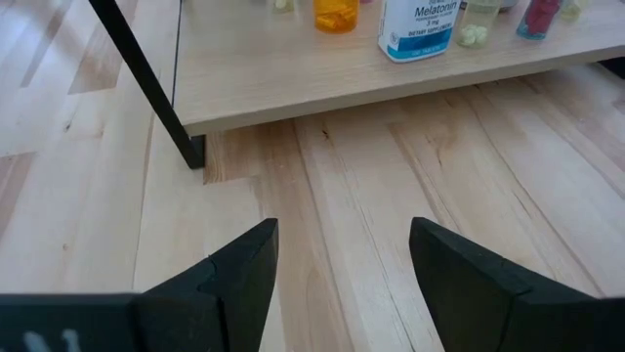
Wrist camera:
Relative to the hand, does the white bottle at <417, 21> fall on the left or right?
Right
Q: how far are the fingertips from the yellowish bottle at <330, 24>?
224 mm
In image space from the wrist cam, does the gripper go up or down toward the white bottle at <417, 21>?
Up
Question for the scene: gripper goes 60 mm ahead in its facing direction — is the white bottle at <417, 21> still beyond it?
Yep
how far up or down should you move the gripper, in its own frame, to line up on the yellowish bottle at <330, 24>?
Up 82 mm
